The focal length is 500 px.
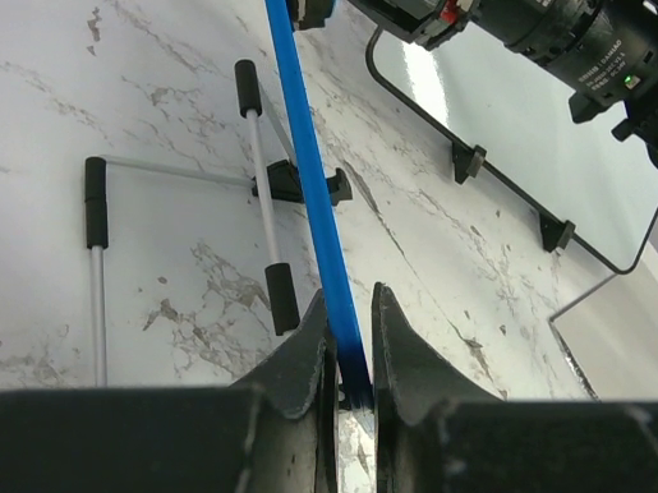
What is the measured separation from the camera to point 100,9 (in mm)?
347

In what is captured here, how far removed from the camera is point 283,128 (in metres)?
0.395

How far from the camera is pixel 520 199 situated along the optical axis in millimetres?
561

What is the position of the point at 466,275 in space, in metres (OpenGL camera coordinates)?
(0.124, -0.026, -0.441)

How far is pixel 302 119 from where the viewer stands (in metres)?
0.122

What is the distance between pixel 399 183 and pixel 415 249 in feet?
0.218

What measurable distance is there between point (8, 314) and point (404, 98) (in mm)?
343

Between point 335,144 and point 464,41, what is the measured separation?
17.2 cm

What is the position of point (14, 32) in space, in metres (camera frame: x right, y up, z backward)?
(-0.184, 0.126, -0.303)

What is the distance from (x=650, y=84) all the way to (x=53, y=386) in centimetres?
34.6

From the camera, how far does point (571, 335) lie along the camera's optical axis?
489 millimetres

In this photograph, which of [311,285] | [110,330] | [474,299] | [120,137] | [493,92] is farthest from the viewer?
[493,92]

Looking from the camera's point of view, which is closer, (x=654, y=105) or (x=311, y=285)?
(x=654, y=105)

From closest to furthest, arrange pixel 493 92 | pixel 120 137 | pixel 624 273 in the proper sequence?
pixel 120 137 < pixel 493 92 < pixel 624 273

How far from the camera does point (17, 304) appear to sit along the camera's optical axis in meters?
0.241

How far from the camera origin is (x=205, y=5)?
408 millimetres

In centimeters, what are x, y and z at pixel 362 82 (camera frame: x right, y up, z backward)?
(3.3, 16.2, -48.8)

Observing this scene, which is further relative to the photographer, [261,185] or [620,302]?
[620,302]

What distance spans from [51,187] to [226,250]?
100 mm

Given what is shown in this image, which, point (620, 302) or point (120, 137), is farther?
point (620, 302)

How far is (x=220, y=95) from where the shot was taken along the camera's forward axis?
37.3 cm

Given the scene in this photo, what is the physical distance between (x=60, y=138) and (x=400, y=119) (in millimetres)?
310

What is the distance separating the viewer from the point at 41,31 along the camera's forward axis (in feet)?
1.027
